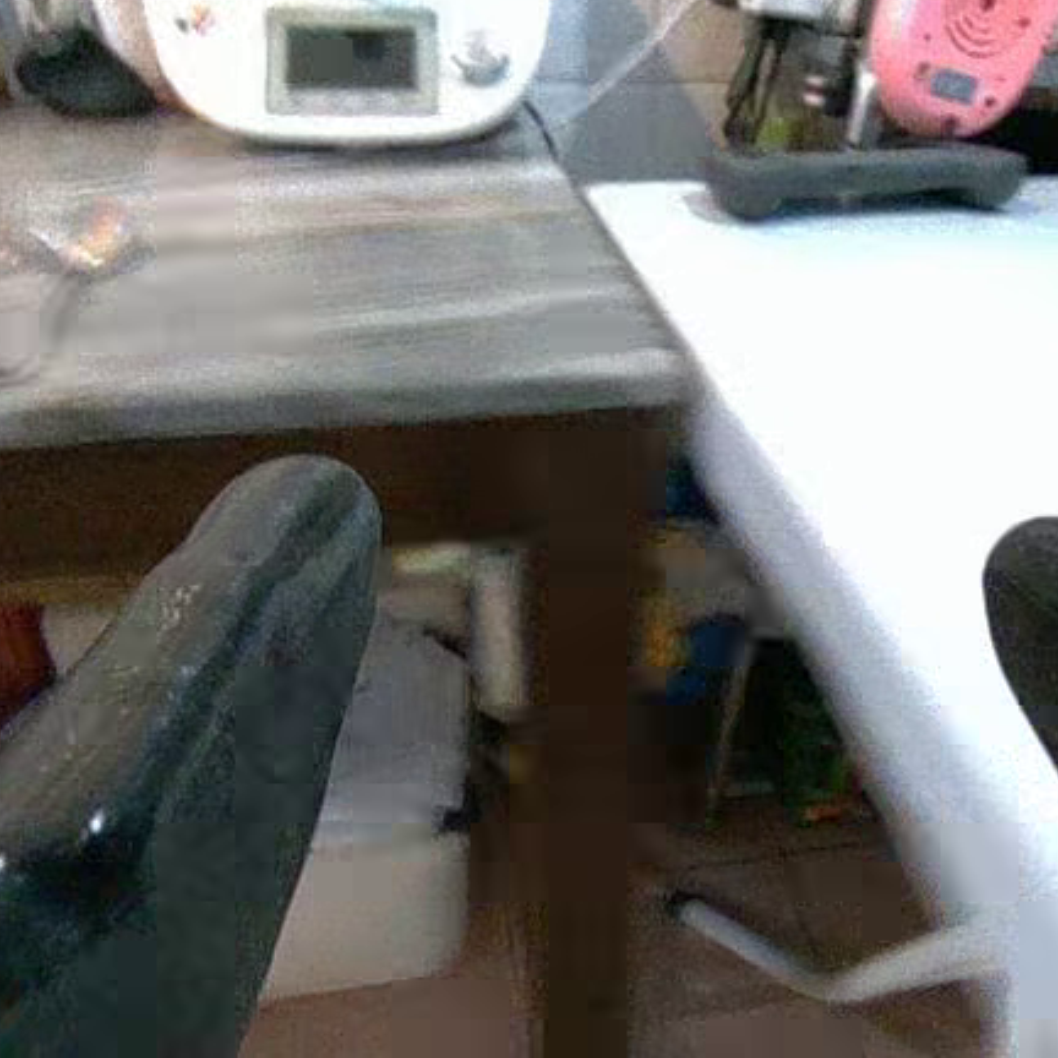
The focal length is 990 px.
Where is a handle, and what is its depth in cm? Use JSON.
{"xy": [755, 187], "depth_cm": 62.0}
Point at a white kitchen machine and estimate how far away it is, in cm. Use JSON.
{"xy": [319, 11], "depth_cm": 73.5}
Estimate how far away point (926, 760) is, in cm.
24.8
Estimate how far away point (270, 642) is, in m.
0.072
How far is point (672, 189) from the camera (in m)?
0.702
